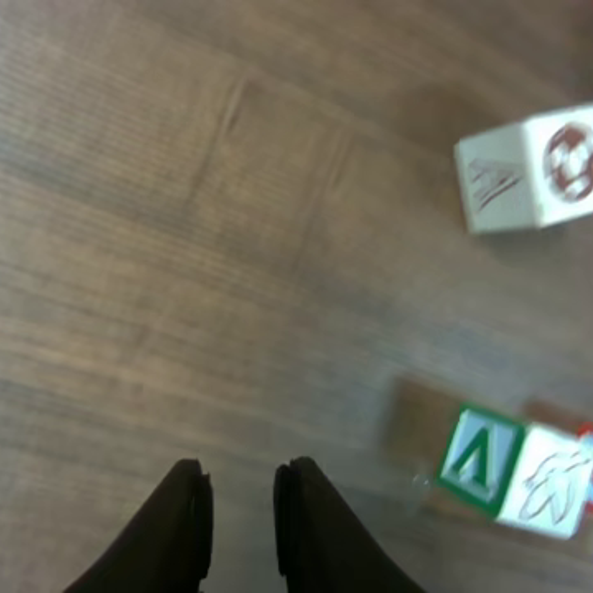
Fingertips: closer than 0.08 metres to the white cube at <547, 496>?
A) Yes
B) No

B) No

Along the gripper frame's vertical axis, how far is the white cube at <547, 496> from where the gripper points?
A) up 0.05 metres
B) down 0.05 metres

B) down 0.05 metres

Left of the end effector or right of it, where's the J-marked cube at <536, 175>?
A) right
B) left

A) right

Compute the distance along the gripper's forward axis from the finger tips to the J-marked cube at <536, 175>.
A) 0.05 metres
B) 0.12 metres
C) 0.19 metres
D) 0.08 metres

D) 0.08 metres

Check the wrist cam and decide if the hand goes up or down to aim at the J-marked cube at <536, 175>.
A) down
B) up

B) up

